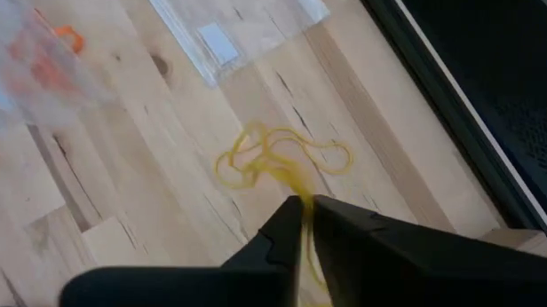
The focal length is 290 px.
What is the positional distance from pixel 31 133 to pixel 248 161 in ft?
0.67

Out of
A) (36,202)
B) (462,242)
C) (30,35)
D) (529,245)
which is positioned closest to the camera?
(462,242)

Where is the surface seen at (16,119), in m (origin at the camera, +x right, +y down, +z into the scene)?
(-0.242, -0.032, 0.273)

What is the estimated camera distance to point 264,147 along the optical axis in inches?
11.17

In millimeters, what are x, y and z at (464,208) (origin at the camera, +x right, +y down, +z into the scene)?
(194, 56, 286)

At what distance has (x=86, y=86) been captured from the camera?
11.11 inches

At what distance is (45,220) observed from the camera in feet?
0.85

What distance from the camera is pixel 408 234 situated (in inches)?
2.41

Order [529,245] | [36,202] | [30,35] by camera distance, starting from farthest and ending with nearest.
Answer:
[30,35], [36,202], [529,245]

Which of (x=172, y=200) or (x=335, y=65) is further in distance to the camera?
(x=335, y=65)

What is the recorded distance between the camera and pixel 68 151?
0.27 m

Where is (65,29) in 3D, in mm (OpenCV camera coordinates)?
(-208, -124, 290)

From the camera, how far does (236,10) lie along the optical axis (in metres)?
0.31

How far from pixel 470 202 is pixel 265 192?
209 mm

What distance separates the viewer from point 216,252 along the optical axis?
0.868 feet

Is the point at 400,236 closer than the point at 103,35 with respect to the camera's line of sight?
Yes

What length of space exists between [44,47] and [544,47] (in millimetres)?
701

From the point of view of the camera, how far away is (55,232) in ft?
0.85

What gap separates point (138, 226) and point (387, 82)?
28.6cm

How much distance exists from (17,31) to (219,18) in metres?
0.20

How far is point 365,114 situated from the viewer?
0.30 metres

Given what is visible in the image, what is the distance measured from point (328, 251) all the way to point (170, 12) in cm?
30.3

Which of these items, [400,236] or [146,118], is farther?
[146,118]
